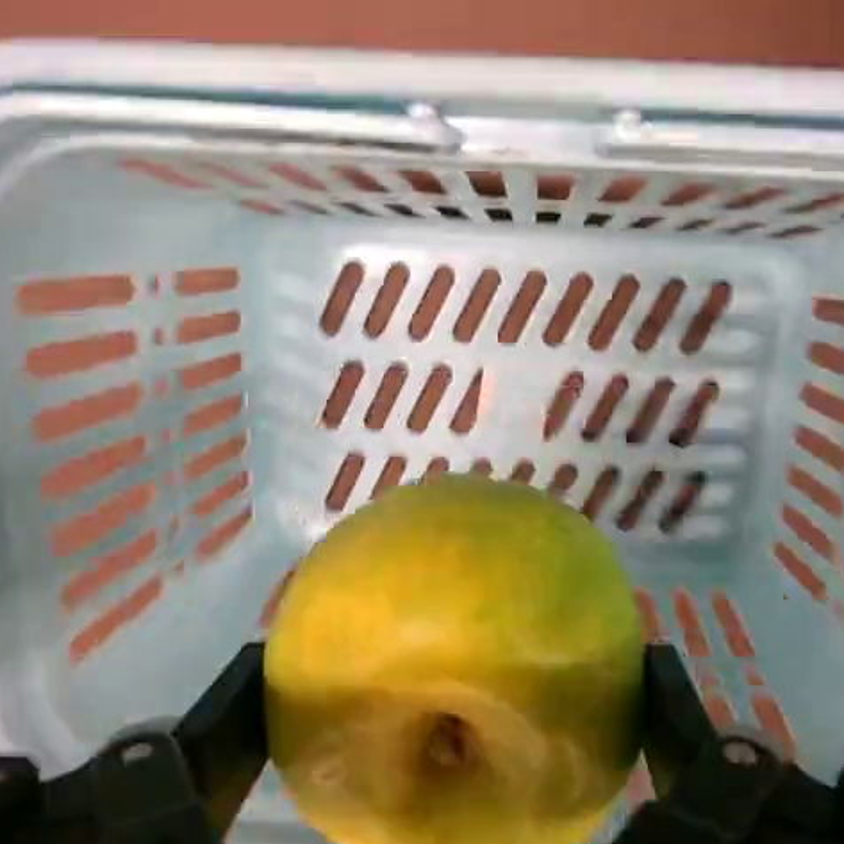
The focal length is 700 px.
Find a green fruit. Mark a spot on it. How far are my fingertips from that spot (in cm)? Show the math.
Where the fingertips would meet: pixel (464, 662), depth ≈ 15.6 cm
Green fruit: pixel (455, 652), depth ≈ 11.6 cm
Forward = object depth − fingertip depth = 11.6 − 15.6 = -4.0 cm
Right of the fingertips ≈ 0.1 cm
Down from the fingertips ≈ -1.5 cm
Straight-line distance = √(forward² + right² + down²) = √((-4.0)² + 0.1² + (-1.5)²) = 4.3 cm
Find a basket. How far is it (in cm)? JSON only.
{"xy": [250, 289], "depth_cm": 32.3}
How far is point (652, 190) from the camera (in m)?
0.20
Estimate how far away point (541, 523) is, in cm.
13.5
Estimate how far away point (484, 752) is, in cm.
12.2
